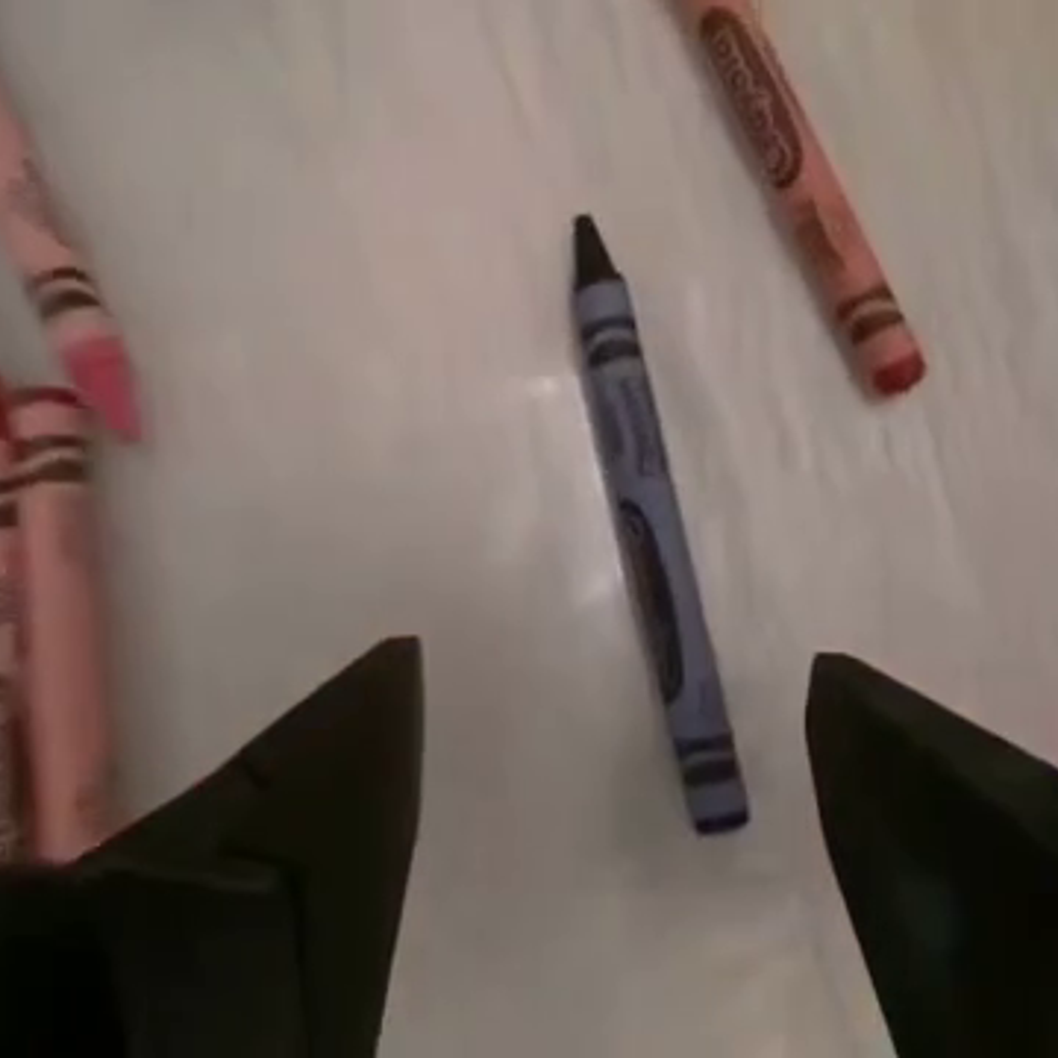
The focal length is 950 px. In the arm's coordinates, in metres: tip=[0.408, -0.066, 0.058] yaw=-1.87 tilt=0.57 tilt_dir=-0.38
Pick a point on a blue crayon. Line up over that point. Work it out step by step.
Blue crayon: pixel (648, 530)
Where the gripper would land: (581, 708)
Error right in the picture ≈ 0.011 m
Error up in the picture ≈ 0.029 m
Picture right, in the arm's axes = (cos(yaw), sin(yaw)) = (cos(-1.87), sin(-1.87)) = (-0.295, -0.956)
Picture up, in the arm's axes = (-sin(yaw), cos(yaw)) = (0.956, -0.295)
Move = error right × picture right + error up × picture up = 0.011 × (-0.295, -0.956) + 0.029 × (0.956, -0.295) = (0.024, -0.019) m
New position = tip + move = (0.408, -0.066) + (0.024, -0.019) = (0.432, -0.085) m
Distance to move = √(0.024² + (-0.019)²) = 0.031 m
Lined up before moving (within 0.02 m)? 0.031 ≥ 0.02, so no
